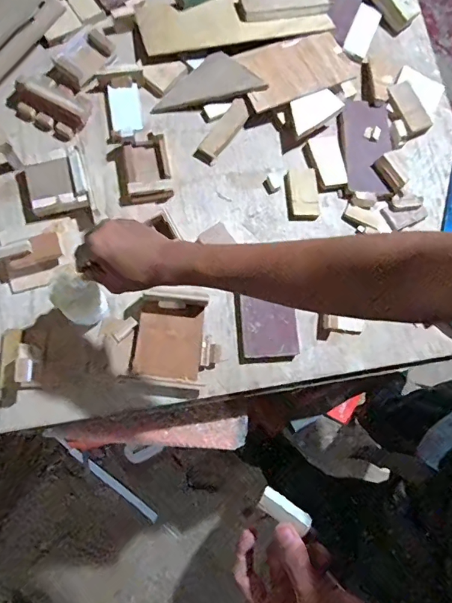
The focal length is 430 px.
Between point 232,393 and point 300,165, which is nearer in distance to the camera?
point 232,393

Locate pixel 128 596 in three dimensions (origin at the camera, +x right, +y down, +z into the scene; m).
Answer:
(-0.289, 0.875, 1.287)

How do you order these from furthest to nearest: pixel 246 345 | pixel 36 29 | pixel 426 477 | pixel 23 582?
pixel 23 582
pixel 36 29
pixel 246 345
pixel 426 477

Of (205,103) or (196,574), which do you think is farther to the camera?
(196,574)

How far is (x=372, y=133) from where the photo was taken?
0.820 metres

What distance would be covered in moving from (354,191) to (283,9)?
0.390 meters

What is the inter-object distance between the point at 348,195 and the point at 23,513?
127.8cm

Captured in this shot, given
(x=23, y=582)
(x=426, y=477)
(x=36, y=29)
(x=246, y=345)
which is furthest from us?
(x=23, y=582)

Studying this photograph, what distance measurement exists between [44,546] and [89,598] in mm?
202

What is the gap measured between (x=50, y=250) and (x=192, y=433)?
1.274 ft

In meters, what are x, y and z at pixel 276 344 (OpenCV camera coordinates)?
(0.082, 0.070, 0.703)

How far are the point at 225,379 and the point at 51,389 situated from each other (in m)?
0.270

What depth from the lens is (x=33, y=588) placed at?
1263 millimetres

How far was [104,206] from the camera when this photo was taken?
744mm

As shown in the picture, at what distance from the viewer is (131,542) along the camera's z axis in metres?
1.306

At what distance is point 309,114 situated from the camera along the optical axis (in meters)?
0.789

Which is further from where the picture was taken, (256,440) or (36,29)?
(256,440)

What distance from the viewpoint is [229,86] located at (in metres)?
0.797

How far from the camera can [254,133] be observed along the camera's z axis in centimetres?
80.4

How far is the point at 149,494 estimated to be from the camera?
1323 millimetres

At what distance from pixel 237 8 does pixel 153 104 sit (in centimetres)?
26.1

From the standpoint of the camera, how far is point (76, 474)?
1318 mm

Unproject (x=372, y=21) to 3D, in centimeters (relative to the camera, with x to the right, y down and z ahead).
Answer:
(30.7, -58.3, 90.4)
